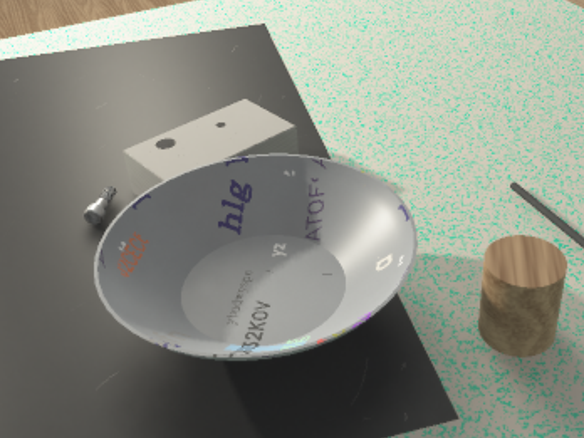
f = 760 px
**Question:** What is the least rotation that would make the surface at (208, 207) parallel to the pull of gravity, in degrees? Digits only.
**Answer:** 50

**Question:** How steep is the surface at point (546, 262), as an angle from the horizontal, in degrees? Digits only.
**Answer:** 0

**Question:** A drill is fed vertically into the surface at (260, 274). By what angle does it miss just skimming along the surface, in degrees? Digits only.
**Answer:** 90

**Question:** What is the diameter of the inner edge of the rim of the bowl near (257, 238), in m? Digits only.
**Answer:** 0.125

